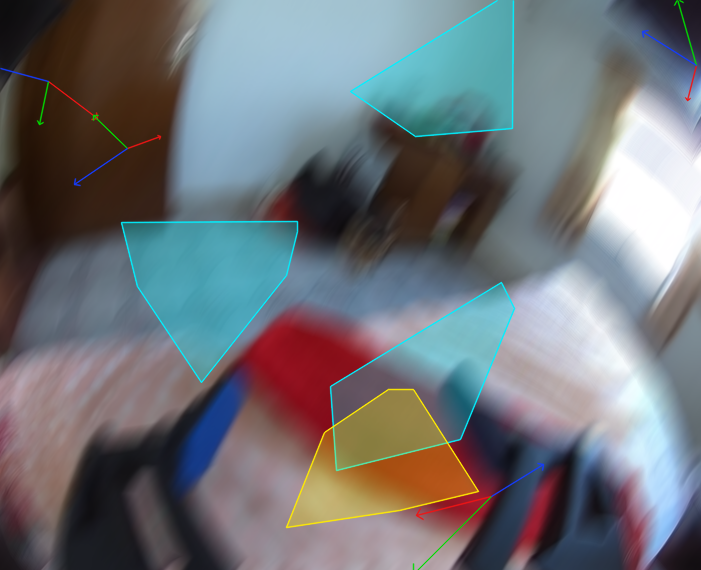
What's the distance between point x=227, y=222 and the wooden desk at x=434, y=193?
3.7 ft.
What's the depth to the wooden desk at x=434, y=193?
4.4 ft.
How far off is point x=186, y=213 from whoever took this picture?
4.0 ft.
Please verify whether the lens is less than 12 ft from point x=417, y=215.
Yes.
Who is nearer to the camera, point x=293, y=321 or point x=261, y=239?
Point x=293, y=321.
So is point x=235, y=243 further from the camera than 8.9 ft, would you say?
No.
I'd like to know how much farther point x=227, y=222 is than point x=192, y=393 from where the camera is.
3.8 ft.
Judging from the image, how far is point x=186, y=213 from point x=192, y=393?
4.7 ft.
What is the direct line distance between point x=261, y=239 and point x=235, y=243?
0.5 ft.
